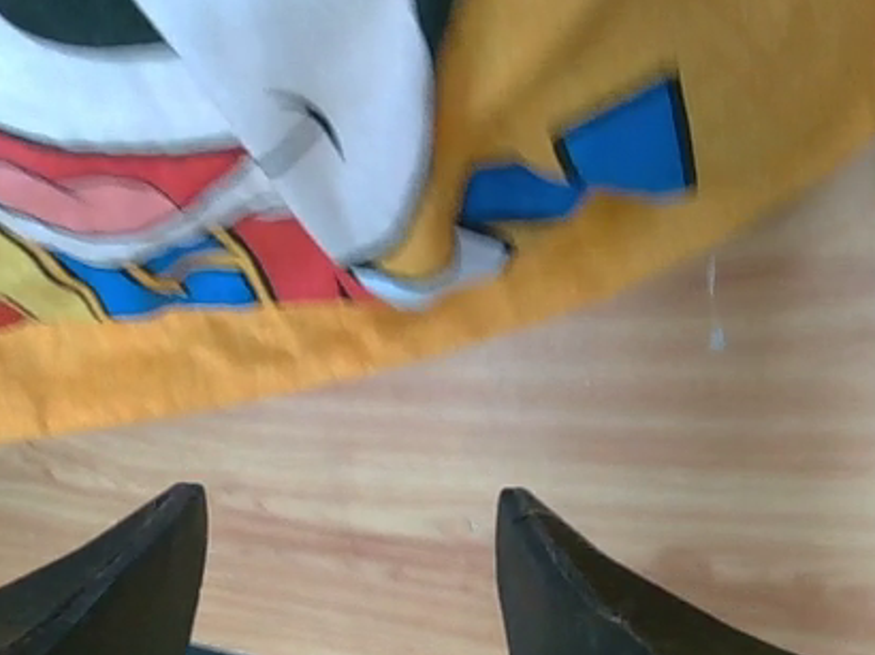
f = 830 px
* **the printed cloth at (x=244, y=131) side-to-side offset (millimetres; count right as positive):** -22
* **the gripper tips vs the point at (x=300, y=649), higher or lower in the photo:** higher
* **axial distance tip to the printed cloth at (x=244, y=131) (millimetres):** 69
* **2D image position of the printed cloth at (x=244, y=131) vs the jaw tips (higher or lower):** higher
